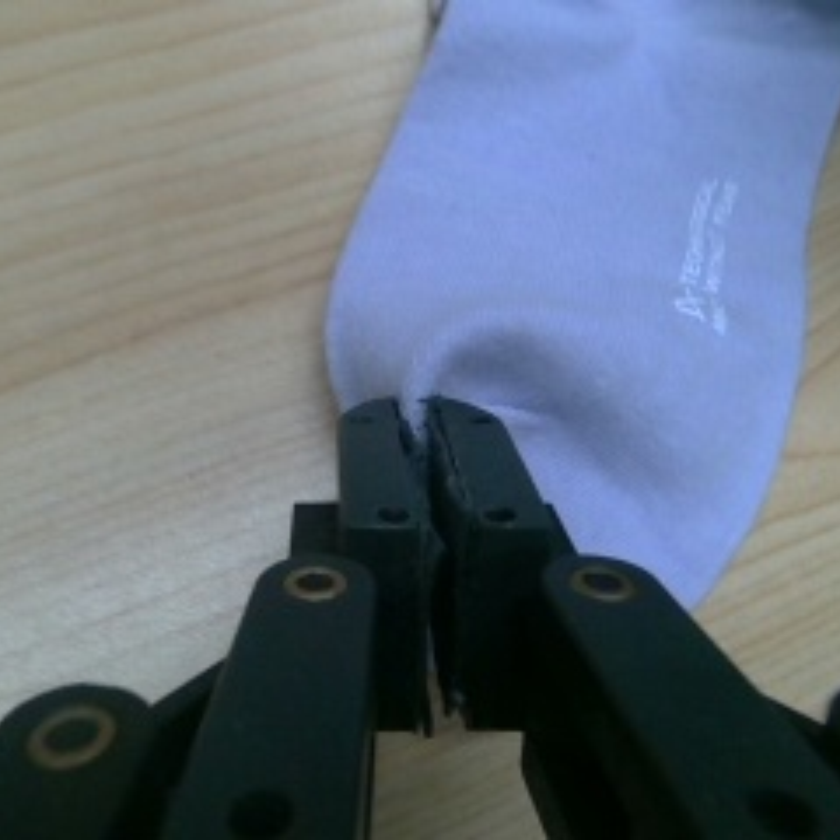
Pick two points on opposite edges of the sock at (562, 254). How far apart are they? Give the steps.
Real size ≈ 7.8 cm
Edges: (360, 210), (801, 307)
Apparent size = √((801 − 360)² + (307 − 210)²) = 452 px
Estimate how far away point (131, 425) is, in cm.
12.0
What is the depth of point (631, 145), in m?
0.14
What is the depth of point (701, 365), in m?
0.11
